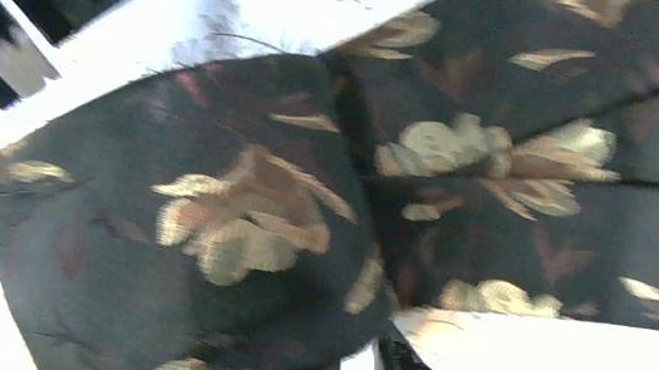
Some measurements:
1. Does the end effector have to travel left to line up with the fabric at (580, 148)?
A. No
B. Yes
A
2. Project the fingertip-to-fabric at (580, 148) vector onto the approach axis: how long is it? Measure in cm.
1.8cm
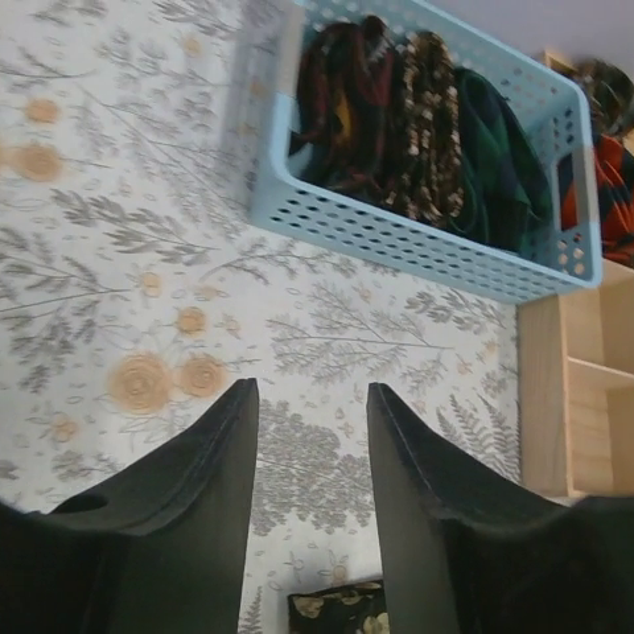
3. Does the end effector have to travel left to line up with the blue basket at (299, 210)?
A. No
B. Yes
B
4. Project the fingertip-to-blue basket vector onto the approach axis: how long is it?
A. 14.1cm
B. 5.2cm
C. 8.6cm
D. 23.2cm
D
